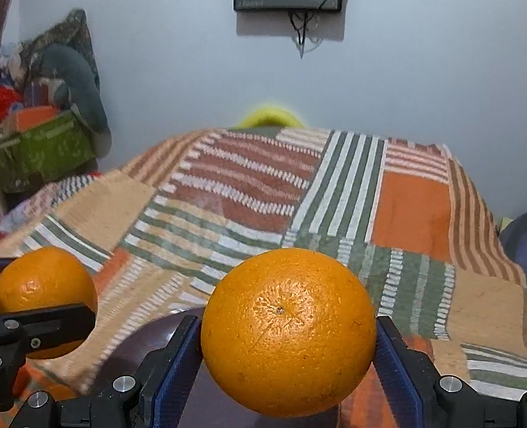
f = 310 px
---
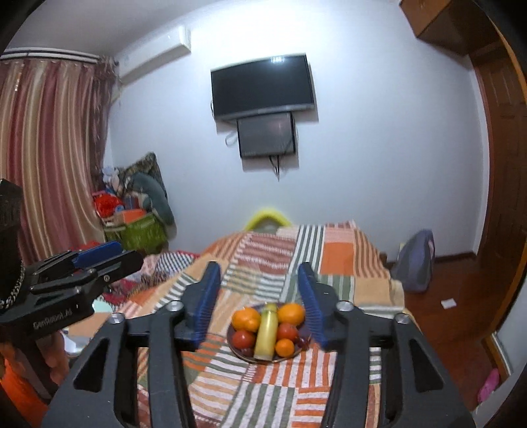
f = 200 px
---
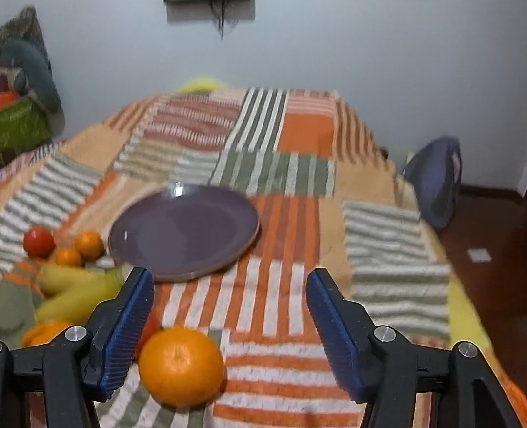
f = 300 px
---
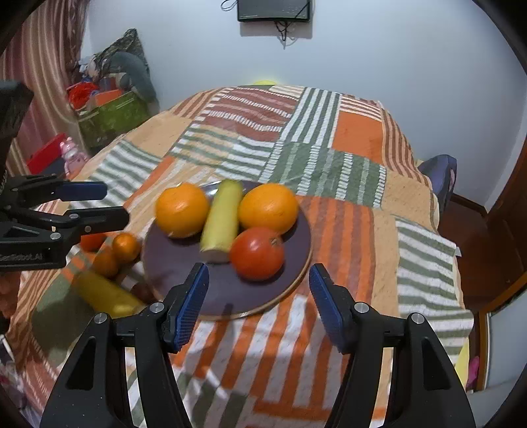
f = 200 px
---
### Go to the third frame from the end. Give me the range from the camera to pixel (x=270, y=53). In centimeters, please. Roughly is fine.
The camera is 116 centimetres from pixel (x=270, y=53).

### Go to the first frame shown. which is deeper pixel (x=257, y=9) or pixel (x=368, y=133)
Pixel (x=368, y=133) lies farther out.

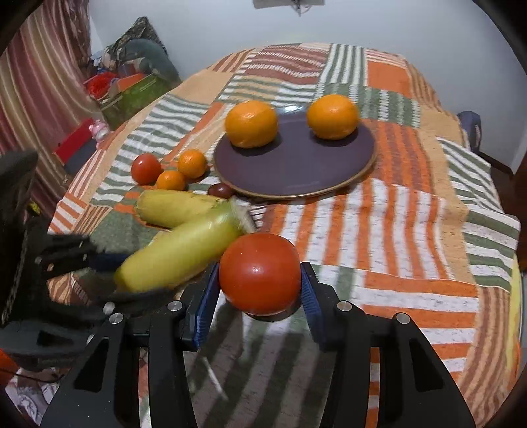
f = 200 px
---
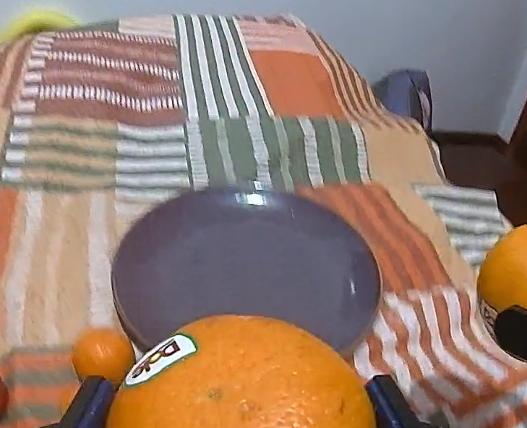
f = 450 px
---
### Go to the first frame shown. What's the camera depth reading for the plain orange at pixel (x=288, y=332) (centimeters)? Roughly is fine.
Close to 9 centimetres.

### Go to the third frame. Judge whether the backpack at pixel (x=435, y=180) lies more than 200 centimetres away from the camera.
Nope.

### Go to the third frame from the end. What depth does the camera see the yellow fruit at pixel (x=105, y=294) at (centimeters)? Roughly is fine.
I'd say 15 centimetres.

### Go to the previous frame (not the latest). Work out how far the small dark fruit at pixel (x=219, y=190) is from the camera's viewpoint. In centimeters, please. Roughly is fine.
It's about 19 centimetres away.

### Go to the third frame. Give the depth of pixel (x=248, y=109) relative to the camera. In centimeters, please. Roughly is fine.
About 68 centimetres.

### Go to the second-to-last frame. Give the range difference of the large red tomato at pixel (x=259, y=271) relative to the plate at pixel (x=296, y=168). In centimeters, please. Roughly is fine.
Looks like -12 centimetres.

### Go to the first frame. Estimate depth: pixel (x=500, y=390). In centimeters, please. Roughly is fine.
It's about 18 centimetres away.

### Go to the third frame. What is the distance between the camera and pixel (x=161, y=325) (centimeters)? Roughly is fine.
About 25 centimetres from the camera.

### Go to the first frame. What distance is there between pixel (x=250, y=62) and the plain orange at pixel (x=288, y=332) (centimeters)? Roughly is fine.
Straight line: 124 centimetres.

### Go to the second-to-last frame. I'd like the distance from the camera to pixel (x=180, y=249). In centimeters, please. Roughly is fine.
I'd say 13 centimetres.

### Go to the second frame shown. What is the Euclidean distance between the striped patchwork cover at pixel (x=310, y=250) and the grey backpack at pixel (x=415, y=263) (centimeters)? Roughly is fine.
~101 centimetres

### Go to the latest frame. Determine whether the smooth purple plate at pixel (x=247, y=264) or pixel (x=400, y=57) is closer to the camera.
That would be the smooth purple plate at pixel (x=247, y=264).

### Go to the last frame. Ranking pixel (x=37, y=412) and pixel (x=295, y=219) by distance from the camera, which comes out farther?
Pixel (x=295, y=219), by depth.

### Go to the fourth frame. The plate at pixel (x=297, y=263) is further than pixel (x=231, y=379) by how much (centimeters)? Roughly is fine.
I'd say 7 centimetres.

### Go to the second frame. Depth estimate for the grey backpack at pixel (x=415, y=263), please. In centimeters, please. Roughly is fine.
Approximately 109 centimetres.

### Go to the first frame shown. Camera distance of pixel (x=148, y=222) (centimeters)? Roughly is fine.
Its depth is about 41 centimetres.

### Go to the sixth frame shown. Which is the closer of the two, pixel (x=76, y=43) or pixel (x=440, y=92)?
I'd say pixel (x=76, y=43).

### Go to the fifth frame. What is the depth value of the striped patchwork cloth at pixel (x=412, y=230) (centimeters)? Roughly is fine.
Looks like 14 centimetres.

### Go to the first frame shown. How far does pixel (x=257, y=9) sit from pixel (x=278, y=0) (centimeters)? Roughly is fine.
roughly 9 centimetres

